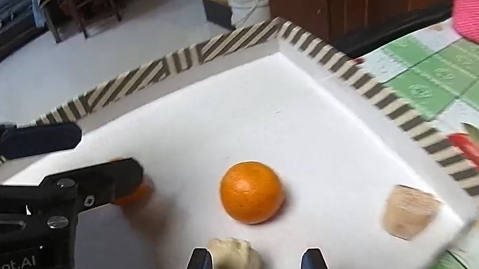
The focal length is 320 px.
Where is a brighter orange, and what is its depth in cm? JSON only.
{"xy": [252, 192], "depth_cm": 16.2}
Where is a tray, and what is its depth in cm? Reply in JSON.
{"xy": [290, 117], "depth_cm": 22.9}
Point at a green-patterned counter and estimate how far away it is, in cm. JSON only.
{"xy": [429, 81], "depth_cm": 25.9}
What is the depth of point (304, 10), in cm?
136.0
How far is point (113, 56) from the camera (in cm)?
211.5
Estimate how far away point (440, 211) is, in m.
0.170
